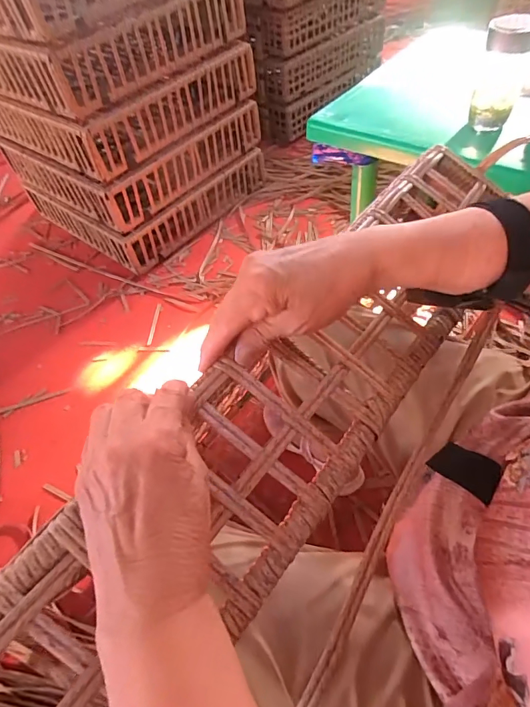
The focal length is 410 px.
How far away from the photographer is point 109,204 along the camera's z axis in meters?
1.111

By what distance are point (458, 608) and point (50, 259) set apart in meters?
1.474

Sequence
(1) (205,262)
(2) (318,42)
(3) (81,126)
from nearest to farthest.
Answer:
(3) (81,126) → (1) (205,262) → (2) (318,42)

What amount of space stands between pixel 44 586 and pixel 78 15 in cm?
105.9

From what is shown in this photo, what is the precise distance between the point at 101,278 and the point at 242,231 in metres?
0.480

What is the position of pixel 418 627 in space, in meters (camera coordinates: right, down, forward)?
(0.116, 0.206, 0.312)

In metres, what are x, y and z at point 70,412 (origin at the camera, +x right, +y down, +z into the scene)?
(-0.474, 0.144, 1.011)

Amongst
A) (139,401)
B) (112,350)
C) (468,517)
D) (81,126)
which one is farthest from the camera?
(112,350)

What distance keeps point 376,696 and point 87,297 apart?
4.003ft

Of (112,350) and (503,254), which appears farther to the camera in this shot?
(112,350)

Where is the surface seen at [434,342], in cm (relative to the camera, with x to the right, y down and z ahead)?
(14.9, -1.0, 36.5)

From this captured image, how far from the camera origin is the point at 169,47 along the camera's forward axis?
1.059m

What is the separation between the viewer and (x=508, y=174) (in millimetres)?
683

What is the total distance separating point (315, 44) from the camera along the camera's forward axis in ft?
5.133

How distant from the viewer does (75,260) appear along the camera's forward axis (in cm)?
136.2

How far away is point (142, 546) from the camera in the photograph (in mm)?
210

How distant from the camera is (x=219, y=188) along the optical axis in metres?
1.406

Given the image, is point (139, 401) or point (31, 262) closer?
point (139, 401)

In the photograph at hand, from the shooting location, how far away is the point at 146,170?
1.144 metres

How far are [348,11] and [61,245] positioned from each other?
142.8cm

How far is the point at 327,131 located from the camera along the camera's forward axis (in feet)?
2.775

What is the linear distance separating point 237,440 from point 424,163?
0.354 meters
